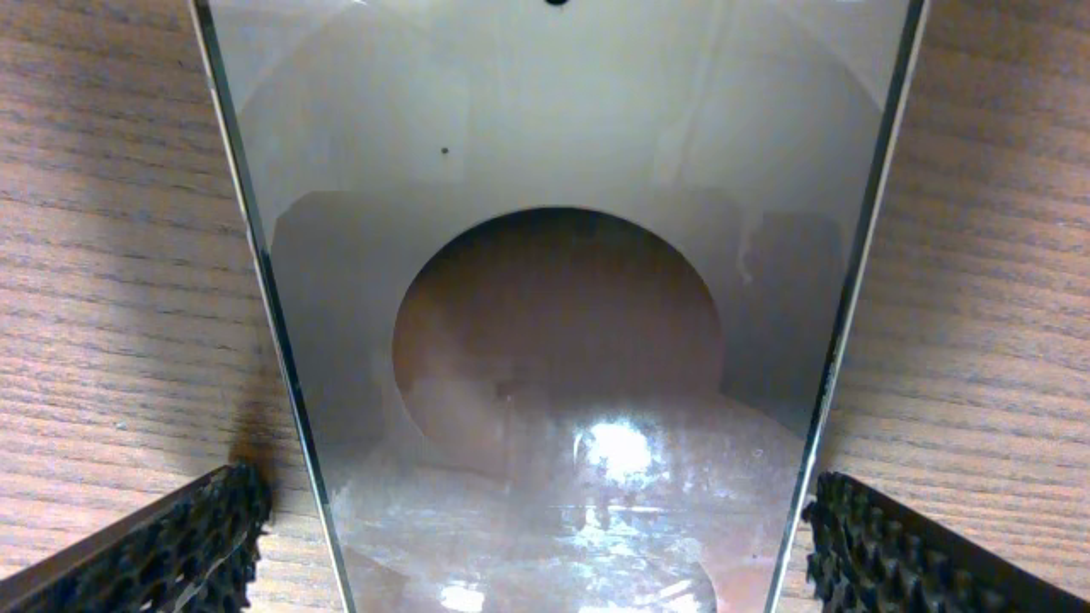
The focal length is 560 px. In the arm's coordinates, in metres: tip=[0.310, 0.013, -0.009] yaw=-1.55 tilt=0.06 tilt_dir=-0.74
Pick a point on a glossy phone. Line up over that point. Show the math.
Glossy phone: pixel (562, 256)
Going straight down, the gripper lands at: (543, 502)
Gap right in the picture ≈ 0.002 m
Gap up in the picture ≈ 0.045 m
Picture right, in the arm's axes = (cos(yaw), sin(yaw)) = (cos(-1.55), sin(-1.55)) = (0.021, -1.000)
Picture up, in the arm's axes = (-sin(yaw), cos(yaw)) = (1.000, 0.021)
Move = gap right · picture right + gap up · picture up = 0.002 · (0.021, -1.000) + 0.045 · (1.000, 0.021) = (0.045, -0.001) m
Target = tip + move = (0.310, 0.013) + (0.045, -0.001) = (0.355, 0.012) m
Distance to move = √(0.045² + (-0.001)²) = 0.045 m
Lined up already (within 0.02 m)? 0.045 ≥ 0.02, so no
